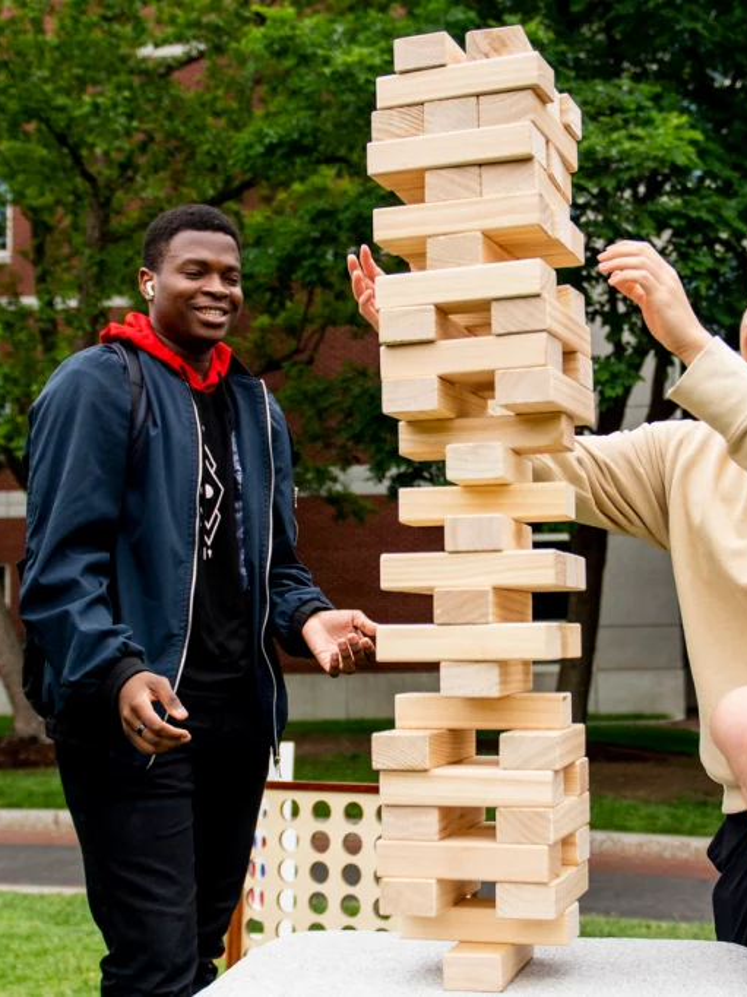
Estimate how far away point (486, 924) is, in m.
2.56
